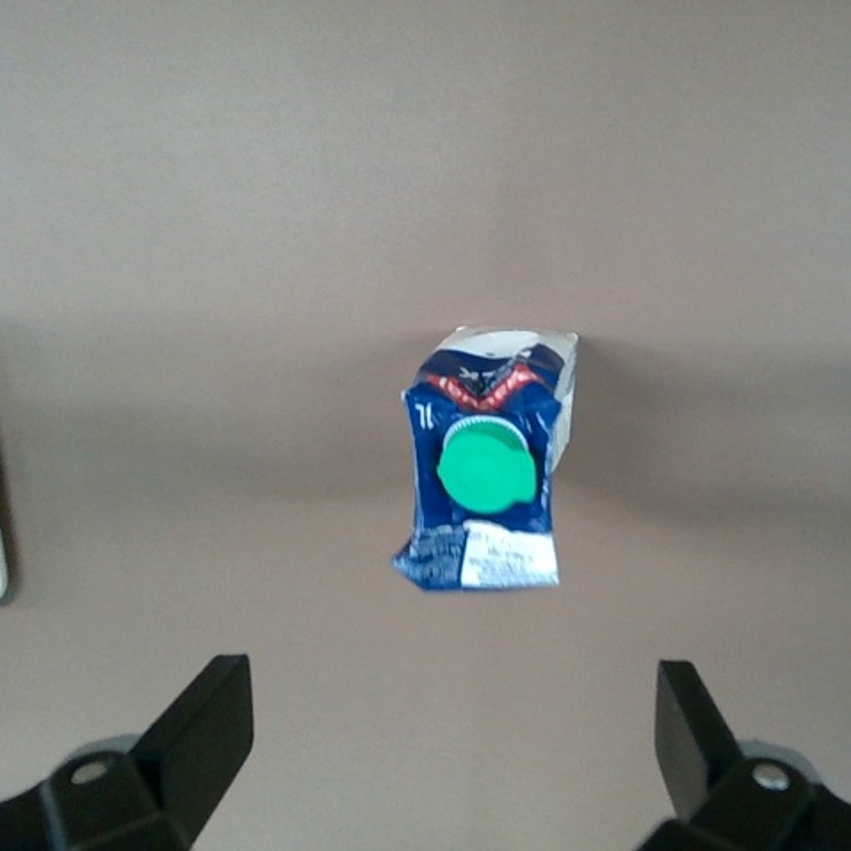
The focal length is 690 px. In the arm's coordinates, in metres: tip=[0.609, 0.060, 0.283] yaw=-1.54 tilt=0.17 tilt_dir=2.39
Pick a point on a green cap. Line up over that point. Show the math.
Green cap: pixel (488, 472)
Spot straight below the gripper: (503, 533)
Gap right in the image ≈ -0.004 m
Gap up in the image ≈ 0.024 m
Image right, in the arm's axes = (cos(yaw), sin(yaw)) = (cos(-1.54), sin(-1.54)) = (0.031, -1.000)
Image up, in the arm's axes = (-sin(yaw), cos(yaw)) = (1.000, 0.031)
Move = gap right × image right + gap up × image up = -0.004 × (0.031, -1.000) + 0.024 × (1.000, 0.031) = (0.024, 0.005) m
Target = tip + move = (0.609, 0.060) + (0.024, 0.005) = (0.633, 0.065) m
Distance to move = √(0.024² + 0.005²) = 0.025 m
Already lined up (within 0.02 m)? 0.025 ≥ 0.02, so no
